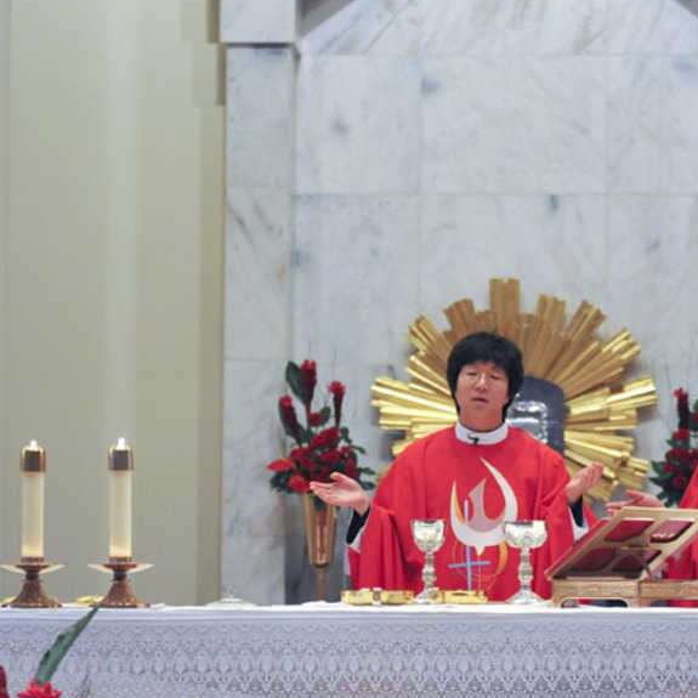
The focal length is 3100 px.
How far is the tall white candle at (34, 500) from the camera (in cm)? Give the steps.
Endpoints: (33, 440), (33, 561)
Actual size ≈ 30.1 cm
Size in the image = 561 − 440 = 121 px
Distance from the camera = focal length × actual size ÷ size in the image = 3100 × 30.1 ÷ 121 = 771.2 cm
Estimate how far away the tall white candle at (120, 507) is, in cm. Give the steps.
Endpoints: (121, 438), (120, 560)
Actual size ≈ 30.5 cm
Size in the image = √((121 − 120)² + (560 − 438)²) = 122 px
Distance from the camera = focal length × actual size ÷ size in the image = 3100 × 30.5 ÷ 122 = 775.0 cm
